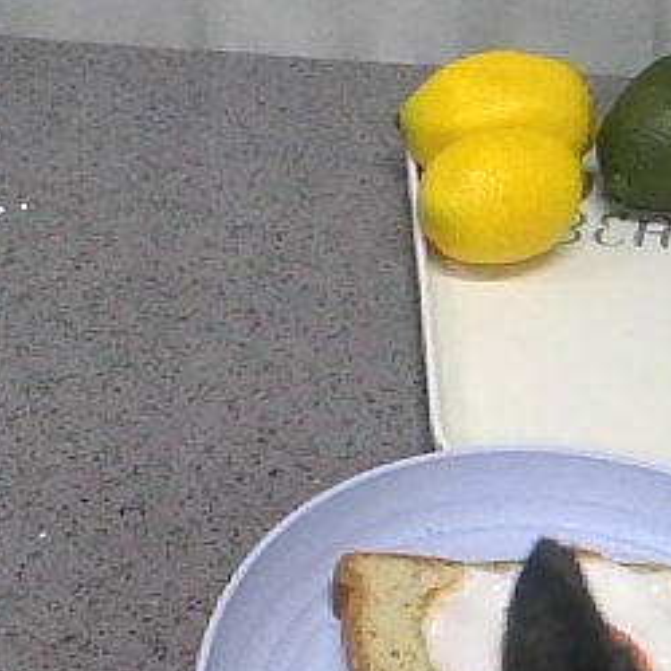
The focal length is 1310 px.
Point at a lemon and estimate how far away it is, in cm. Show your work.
Position in the image: (497, 87)
Opposite edges: (400, 112), (593, 99)
Size in the image = sqrt((593 - 400)**2 + (112 - 99)**2) = 193 px
True size ~ 8.5 cm
Depth = focal length * true size / size in the image = 1310 * 8.5 / 193 = 57.7 cm
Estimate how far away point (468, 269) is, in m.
0.570
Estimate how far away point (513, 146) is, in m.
0.550
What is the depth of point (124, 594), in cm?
42.2
